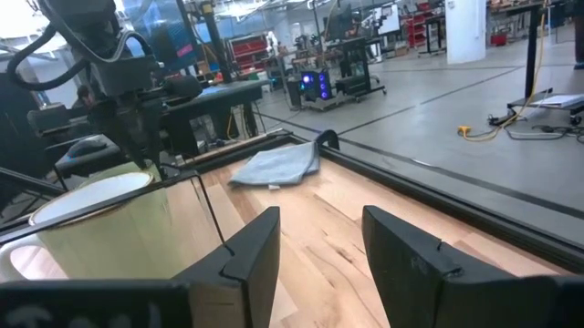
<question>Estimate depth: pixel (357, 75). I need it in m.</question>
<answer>4.781</answer>
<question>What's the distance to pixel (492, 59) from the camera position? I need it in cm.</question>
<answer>508.5</answer>
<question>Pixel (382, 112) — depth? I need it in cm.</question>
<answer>387.4</answer>
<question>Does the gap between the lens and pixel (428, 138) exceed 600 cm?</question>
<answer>No.</answer>
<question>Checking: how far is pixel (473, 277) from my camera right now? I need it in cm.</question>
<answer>5.6</answer>
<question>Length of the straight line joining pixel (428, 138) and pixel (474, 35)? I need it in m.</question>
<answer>3.365</answer>
